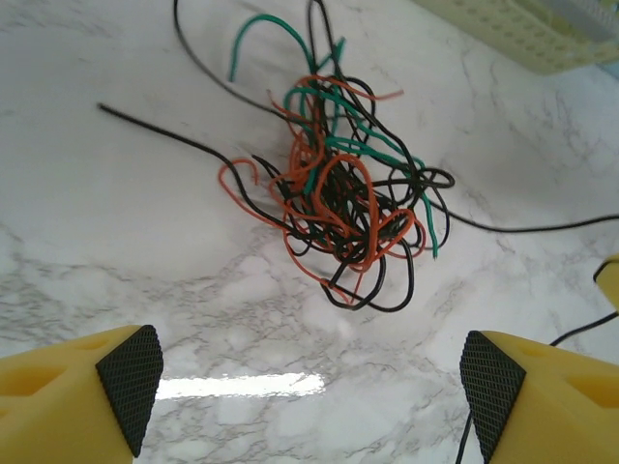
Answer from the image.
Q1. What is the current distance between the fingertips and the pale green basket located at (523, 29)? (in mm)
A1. Looks like 300 millimeters.

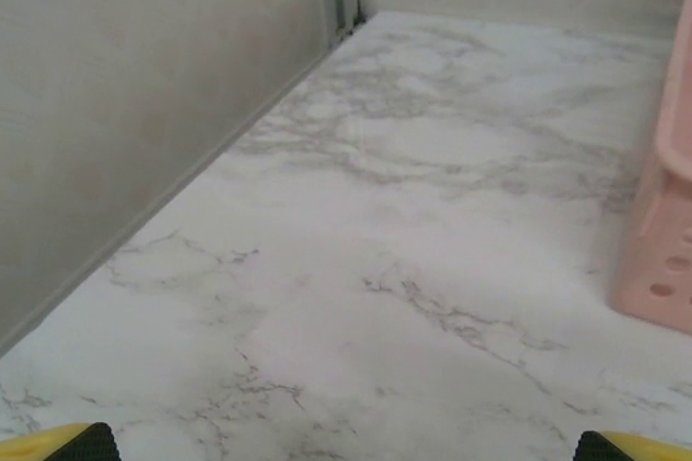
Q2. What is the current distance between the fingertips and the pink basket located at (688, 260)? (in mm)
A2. Looks like 162 millimeters.

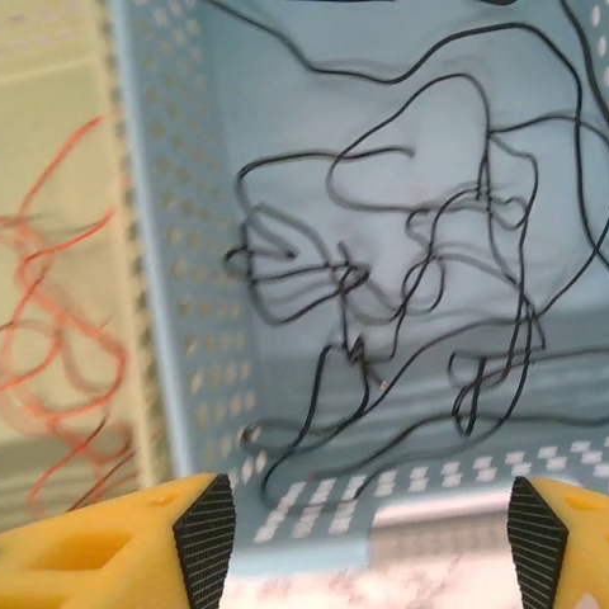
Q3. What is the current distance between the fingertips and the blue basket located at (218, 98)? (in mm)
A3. Looks like 248 millimeters.

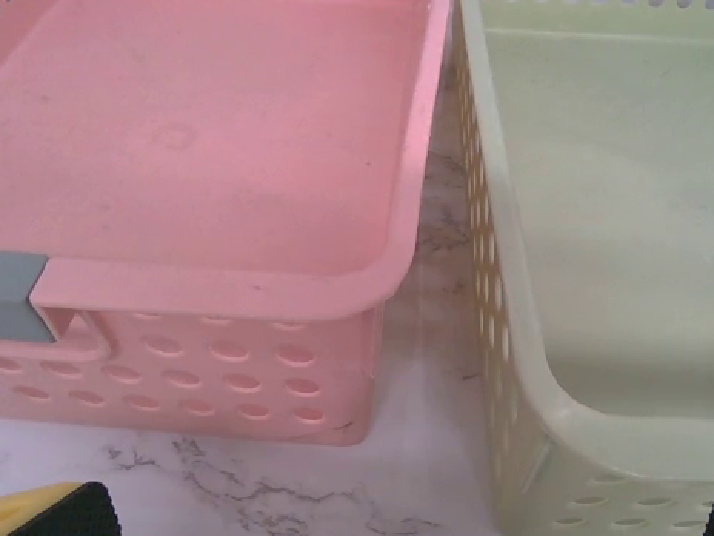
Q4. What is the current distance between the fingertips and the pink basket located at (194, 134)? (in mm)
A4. Looks like 224 millimeters.

